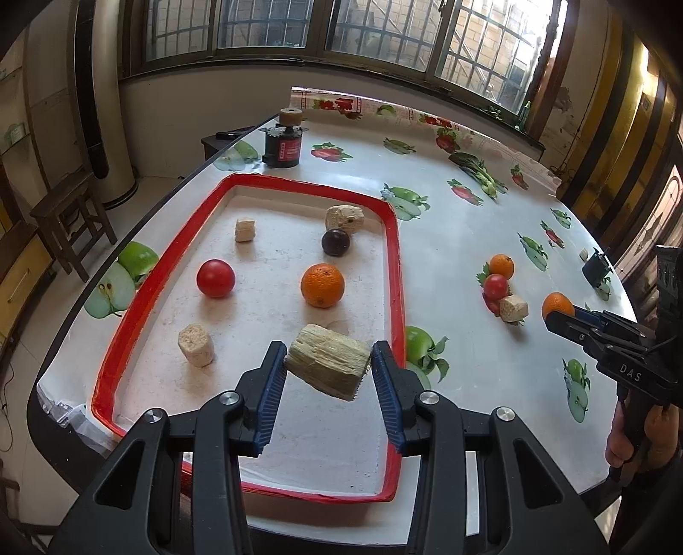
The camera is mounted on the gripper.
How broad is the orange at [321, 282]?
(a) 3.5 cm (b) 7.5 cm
a

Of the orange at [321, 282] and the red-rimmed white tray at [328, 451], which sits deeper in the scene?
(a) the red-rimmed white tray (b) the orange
b

